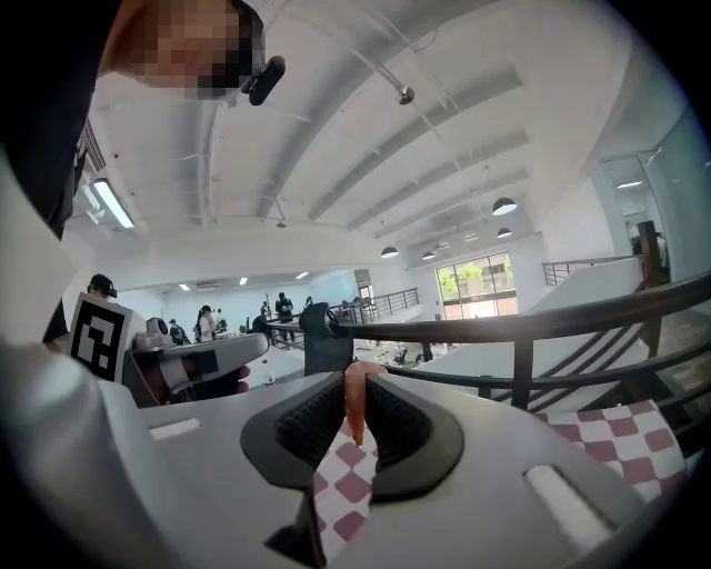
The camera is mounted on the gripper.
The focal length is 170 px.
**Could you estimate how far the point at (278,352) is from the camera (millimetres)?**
Approximately 1618 millimetres.

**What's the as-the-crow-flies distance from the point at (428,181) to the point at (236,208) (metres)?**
Approximately 4.477 metres.

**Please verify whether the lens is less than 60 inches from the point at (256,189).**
No.

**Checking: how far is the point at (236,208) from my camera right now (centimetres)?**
Approximately 306.5 centimetres.

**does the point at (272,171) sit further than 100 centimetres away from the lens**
Yes.

